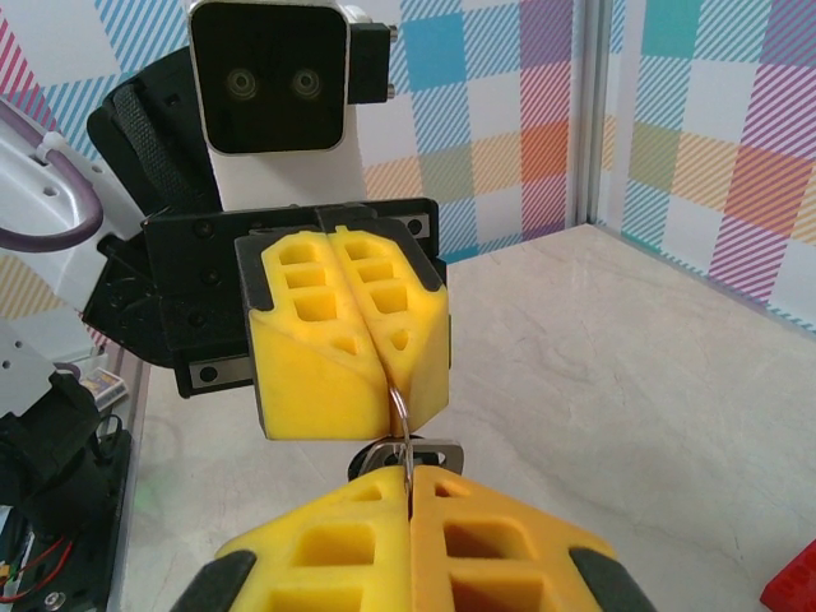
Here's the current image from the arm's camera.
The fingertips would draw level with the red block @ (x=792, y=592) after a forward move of 13.7 centimetres.
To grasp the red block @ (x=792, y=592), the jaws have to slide right.
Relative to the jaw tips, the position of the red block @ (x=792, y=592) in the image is lower.
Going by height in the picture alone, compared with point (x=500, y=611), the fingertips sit higher.
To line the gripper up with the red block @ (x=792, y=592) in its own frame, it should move 24.5 centimetres to the right and 22.8 centimetres down.
